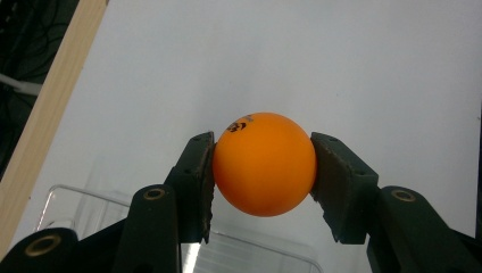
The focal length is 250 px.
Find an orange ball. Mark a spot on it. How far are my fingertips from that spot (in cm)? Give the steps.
Where the fingertips would meet: at (262, 152), depth ≈ 11.4 cm
Orange ball: at (265, 157), depth ≈ 7.5 cm
Forward = object depth - fingertip depth = 7.5 - 11.4 = -3.9 cm
Right of the fingertips ≈ -0.2 cm
Down from the fingertips ≈ -0.1 cm
Total distance = √(forward² + right² + down²) = √((-3.9)² + (-0.2)² + (-0.1)²) = 3.9 cm
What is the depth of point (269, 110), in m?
0.288
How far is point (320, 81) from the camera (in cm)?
28.2
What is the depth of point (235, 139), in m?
0.079
